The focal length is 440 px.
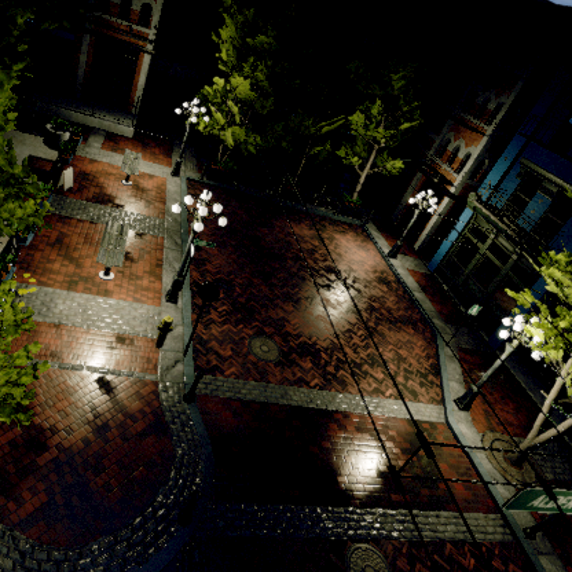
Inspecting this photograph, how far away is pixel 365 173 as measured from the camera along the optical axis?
22539 mm

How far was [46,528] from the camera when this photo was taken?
24.5 feet

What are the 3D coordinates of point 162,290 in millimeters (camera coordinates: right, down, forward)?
(-3735, 107, 13066)

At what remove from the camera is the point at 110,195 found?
634 inches

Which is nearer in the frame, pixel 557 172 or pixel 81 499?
pixel 81 499

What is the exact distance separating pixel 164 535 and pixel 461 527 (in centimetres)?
691

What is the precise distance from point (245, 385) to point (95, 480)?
4.31 meters

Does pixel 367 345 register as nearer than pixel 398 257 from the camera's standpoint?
Yes

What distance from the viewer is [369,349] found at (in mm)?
15166

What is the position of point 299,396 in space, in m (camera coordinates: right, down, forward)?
(0.30, 2.89, 12.21)

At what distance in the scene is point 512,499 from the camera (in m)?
5.51

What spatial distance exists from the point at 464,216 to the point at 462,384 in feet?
27.6

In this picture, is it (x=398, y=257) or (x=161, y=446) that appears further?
(x=398, y=257)

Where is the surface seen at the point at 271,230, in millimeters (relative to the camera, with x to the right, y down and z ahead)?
(-686, -2522, 19291)

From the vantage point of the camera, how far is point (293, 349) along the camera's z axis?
1362 cm

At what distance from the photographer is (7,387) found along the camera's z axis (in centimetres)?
564

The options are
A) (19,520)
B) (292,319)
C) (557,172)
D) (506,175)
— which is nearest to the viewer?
(19,520)

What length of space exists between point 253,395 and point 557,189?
13.6m

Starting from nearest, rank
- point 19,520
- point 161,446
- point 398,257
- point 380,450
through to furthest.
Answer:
point 19,520
point 161,446
point 380,450
point 398,257

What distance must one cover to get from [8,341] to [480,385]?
1255 centimetres

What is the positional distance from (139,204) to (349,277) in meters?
9.04

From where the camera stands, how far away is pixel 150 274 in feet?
44.2

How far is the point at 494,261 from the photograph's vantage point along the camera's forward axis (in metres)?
19.0
